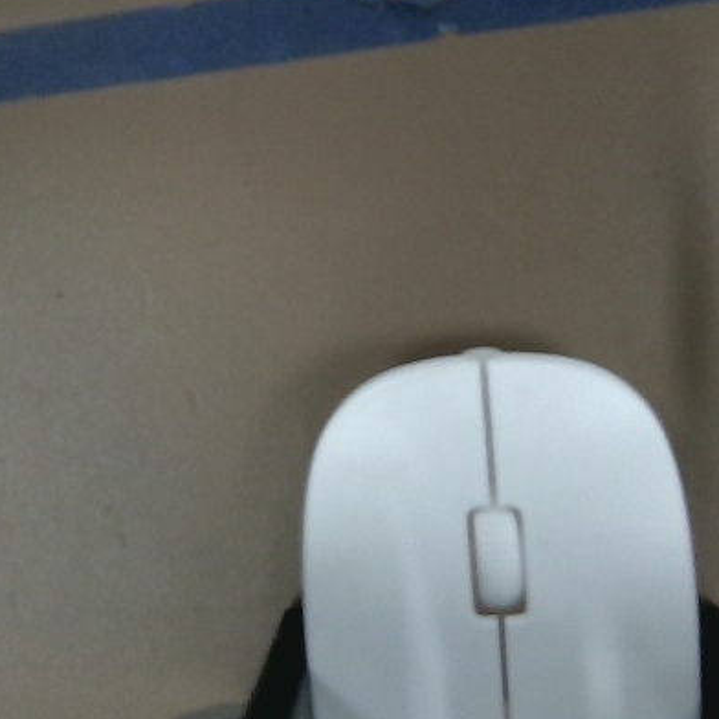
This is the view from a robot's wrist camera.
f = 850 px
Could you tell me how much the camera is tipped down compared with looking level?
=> 72 deg
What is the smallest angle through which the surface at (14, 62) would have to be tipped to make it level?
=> 0 deg
